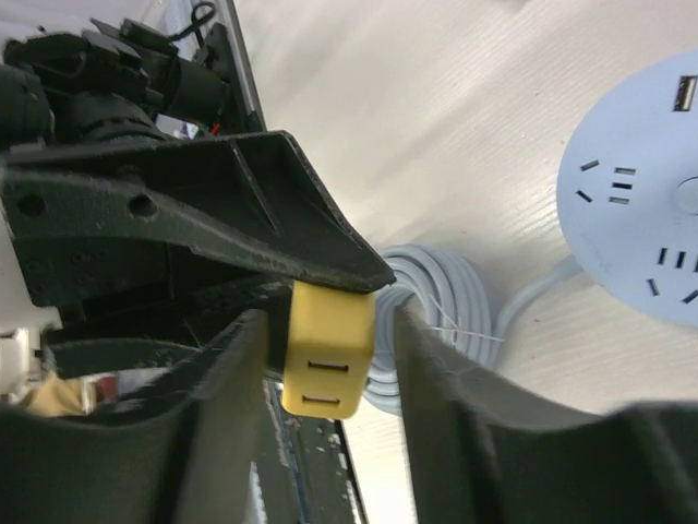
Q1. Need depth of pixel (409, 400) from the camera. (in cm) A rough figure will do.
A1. 11 cm.

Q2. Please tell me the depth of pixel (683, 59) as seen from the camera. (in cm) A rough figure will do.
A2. 18 cm.

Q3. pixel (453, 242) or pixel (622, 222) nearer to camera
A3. Pixel (622, 222).

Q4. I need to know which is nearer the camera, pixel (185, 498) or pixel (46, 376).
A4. Pixel (185, 498).

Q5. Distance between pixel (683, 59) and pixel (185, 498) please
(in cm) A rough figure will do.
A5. 21 cm.

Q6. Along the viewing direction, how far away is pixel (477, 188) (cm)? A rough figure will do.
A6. 30 cm.

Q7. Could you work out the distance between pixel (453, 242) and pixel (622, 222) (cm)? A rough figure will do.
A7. 11 cm.

